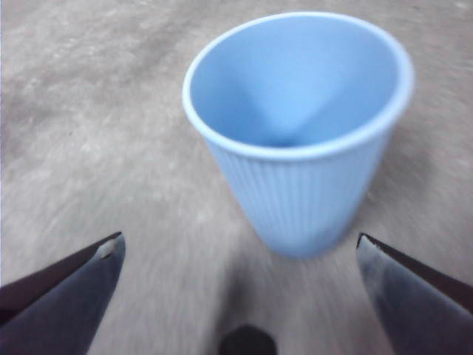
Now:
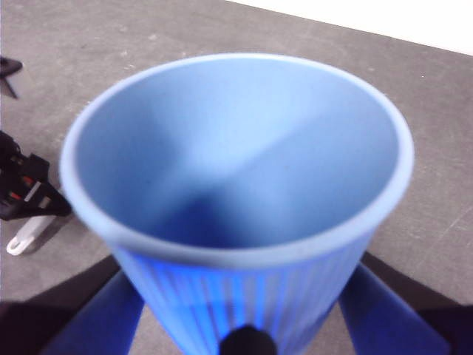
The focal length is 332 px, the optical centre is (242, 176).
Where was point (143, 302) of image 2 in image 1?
on the gripper
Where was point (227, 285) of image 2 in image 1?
moved
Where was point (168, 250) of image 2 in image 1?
moved
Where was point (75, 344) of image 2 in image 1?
on the gripper
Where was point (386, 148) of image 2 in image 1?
moved
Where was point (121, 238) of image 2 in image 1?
moved
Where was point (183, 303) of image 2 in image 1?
moved
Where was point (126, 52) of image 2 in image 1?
out of view
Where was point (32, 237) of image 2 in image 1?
out of view
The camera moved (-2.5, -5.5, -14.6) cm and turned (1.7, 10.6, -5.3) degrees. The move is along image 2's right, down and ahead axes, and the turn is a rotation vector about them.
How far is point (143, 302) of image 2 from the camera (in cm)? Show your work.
Match in image 1: it moves with the camera, so can't triangulate
Depth ≈ 11.7 cm
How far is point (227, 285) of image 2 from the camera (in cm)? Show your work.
Match in image 1: it moved, so can't triangulate
Depth ≈ 5.8 cm
